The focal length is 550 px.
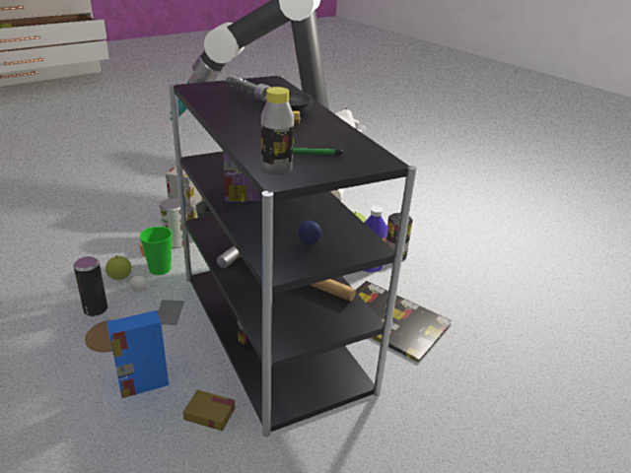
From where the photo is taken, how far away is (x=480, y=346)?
4.034ft

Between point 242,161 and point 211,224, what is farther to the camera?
point 211,224

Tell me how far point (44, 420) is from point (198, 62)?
0.936 m

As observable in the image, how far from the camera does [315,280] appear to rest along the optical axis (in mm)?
866

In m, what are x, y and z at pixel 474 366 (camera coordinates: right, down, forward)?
(0.339, 0.276, 1.177)

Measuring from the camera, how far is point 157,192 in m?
1.759

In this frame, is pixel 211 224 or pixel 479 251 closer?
pixel 211 224

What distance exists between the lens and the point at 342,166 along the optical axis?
0.830m

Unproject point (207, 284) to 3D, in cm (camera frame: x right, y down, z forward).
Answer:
(-26.3, 11.6, 134.6)

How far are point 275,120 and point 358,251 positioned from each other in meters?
0.281

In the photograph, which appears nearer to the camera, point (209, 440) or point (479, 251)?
point (209, 440)

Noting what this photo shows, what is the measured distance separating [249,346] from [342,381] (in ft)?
0.673

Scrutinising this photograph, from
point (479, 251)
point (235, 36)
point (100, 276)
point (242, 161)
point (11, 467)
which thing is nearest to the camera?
point (242, 161)

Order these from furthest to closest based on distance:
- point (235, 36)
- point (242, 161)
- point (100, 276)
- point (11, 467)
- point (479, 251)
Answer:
point (479, 251)
point (235, 36)
point (100, 276)
point (11, 467)
point (242, 161)

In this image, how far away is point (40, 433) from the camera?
98.1cm

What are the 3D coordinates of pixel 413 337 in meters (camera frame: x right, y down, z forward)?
(0.217, 0.224, 1.227)

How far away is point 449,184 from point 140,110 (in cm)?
134.6

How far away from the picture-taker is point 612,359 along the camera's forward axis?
121.6cm

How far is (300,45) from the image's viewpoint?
138.6cm

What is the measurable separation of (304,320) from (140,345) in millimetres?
302

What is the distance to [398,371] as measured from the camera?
115.1cm

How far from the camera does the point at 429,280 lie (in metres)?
1.431

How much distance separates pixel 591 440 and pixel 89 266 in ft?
3.464
